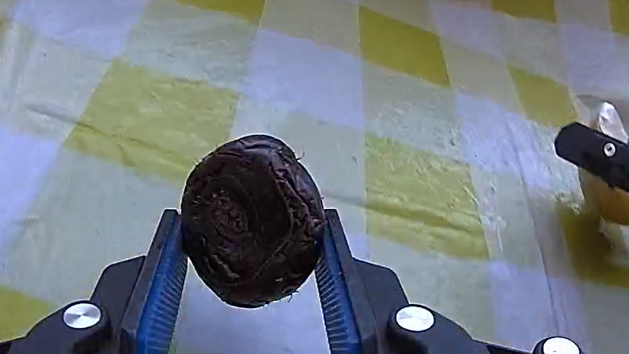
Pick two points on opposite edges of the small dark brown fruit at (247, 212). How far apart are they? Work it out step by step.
Physical size ≈ 3.8 cm
Opposite edges: (215, 149), (288, 294)
Size in pixels = sqrt((288 - 215)^2 + (294 - 149)^2) = 162 px
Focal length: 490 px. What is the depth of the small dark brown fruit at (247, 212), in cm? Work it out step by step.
Depth = focal length * physical size / size in pixels = 490 * 3.8 / 162 = 11.5 cm
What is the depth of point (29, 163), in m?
0.155
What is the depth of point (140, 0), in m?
0.241
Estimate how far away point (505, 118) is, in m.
0.255
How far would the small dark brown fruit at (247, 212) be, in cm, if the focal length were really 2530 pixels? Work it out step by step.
Depth = focal length * physical size / size in pixels = 2530 * 3.8 / 162 = 59.3 cm
